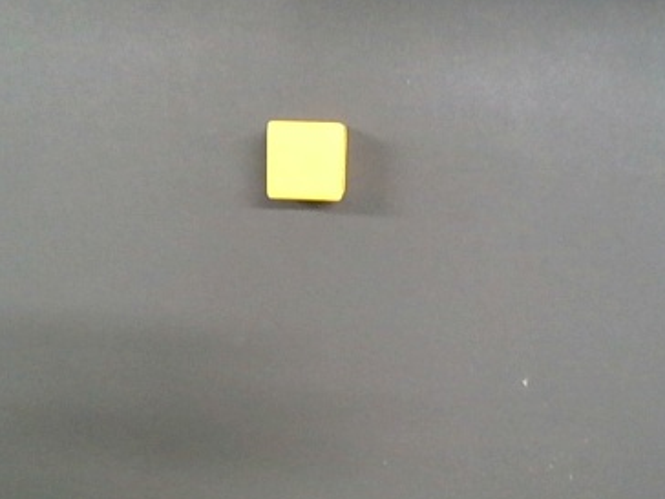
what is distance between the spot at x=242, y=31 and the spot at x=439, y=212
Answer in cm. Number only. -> 19.1
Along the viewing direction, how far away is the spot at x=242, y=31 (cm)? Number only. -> 51.0
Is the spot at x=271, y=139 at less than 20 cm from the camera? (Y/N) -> N.
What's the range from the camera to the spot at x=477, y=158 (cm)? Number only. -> 51.2
